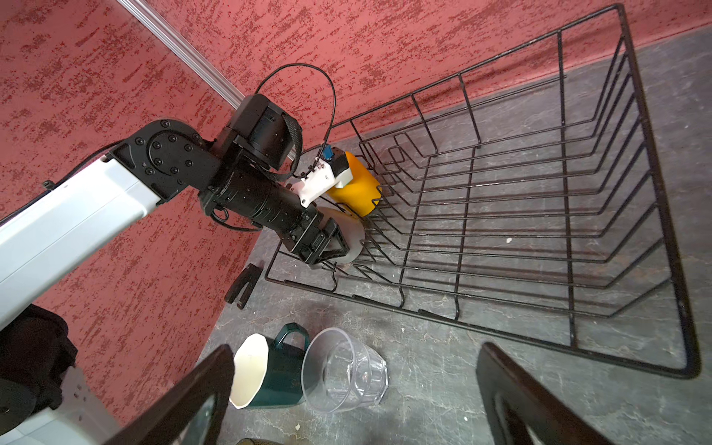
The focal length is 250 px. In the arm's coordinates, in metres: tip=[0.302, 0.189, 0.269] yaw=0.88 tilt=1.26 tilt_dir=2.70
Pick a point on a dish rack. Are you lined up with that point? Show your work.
Dish rack: at (520, 243)
Going straight down, the gripper lands at: (509, 416)
Error right in the picture ≈ 0.075 m
Error up in the picture ≈ 0.162 m
Picture right, in the arm's axes = (cos(yaw), sin(yaw)) = (cos(0.88), sin(0.88)) = (0.637, 0.771)
Picture up, in the arm's axes = (-sin(yaw), cos(yaw)) = (-0.771, 0.637)
Move = error right × picture right + error up × picture up = 0.075 × (0.637, 0.771) + 0.162 × (-0.771, 0.637) = (-0.077, 0.161) m
Goal = tip + move = (0.302, 0.189) + (-0.077, 0.161) = (0.225, 0.350) m
Distance to move = √((-0.077)² + 0.161²) = 0.178 m
Lined up (within 0.02 m)? 0.178 ≥ 0.02, so no
